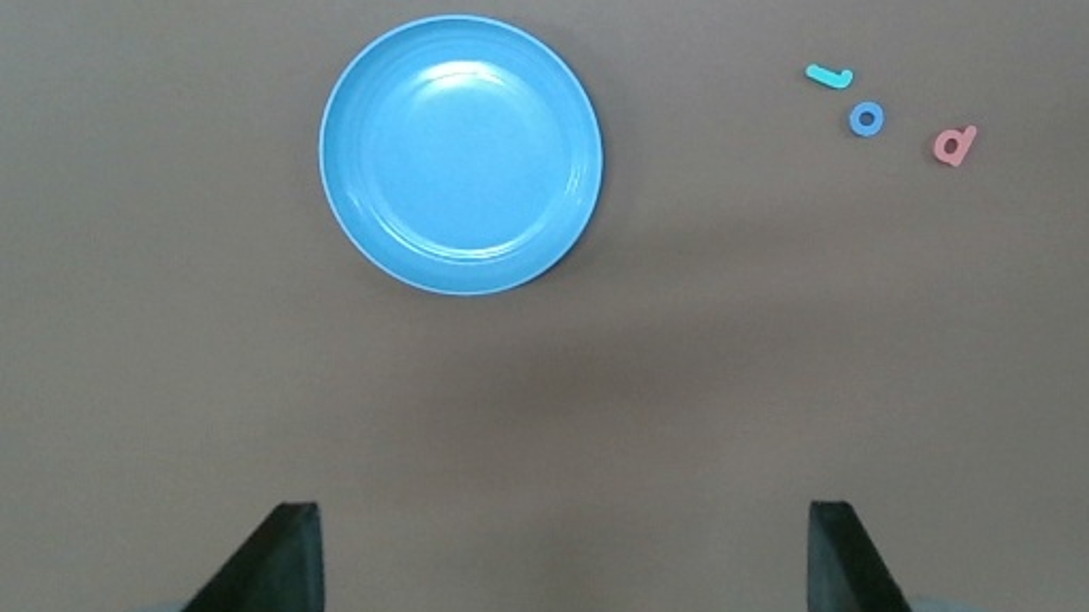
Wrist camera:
- Could you tell me the width of the blue plate in meters? Leave out the unit.
= 0.197
- Find the depth of the blue plate. Answer in meters. Leave out the unit.
= 0.593
